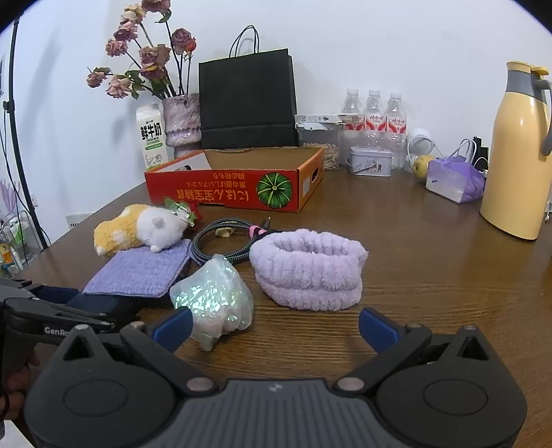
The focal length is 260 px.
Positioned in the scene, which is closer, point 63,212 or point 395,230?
point 395,230

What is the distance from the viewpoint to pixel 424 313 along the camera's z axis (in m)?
0.204

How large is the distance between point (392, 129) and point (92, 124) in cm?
111.5

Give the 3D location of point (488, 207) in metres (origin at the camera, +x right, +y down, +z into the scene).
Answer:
(0.389, -0.075, 0.348)

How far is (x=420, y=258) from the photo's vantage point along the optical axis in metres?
0.278

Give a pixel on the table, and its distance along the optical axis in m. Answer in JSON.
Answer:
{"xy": [414, 262], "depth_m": 0.272}

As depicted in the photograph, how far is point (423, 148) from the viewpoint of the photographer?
1.917 ft

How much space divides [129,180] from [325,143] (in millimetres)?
761

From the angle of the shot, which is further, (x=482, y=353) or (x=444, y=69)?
(x=444, y=69)

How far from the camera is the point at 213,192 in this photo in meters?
0.436

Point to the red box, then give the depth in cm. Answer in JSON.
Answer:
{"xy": [221, 193], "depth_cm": 43.1}

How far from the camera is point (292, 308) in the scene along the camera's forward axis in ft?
0.739

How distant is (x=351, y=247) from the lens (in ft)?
0.689

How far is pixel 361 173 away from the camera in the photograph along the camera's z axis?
59.3 centimetres

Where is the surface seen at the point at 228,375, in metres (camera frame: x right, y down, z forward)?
(-0.035, 0.093, 0.168)

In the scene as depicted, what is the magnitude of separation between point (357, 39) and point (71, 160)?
1264mm

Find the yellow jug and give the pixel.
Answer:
(518,155)

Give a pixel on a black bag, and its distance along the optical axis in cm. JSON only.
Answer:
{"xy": [247, 100], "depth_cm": 57.2}

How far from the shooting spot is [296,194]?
0.387m

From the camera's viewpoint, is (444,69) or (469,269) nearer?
(469,269)

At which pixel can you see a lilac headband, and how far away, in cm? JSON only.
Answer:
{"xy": [307, 265], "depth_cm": 19.7}

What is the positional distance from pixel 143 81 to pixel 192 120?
0.227m
